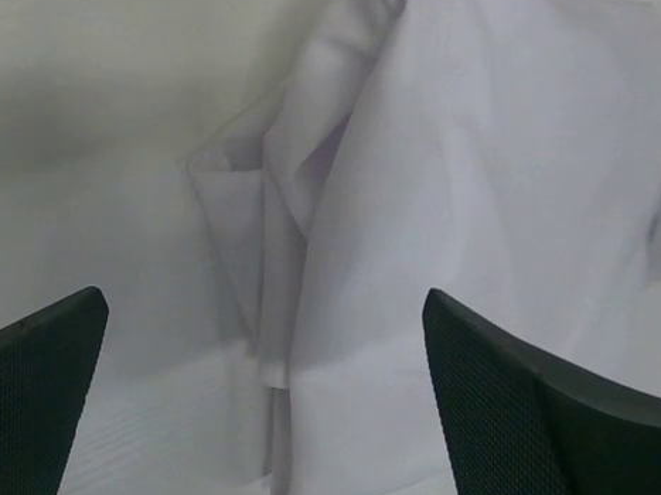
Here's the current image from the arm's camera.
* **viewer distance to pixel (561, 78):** 10 inches.
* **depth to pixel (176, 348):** 8 inches.
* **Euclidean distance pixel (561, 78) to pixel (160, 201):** 7 inches.
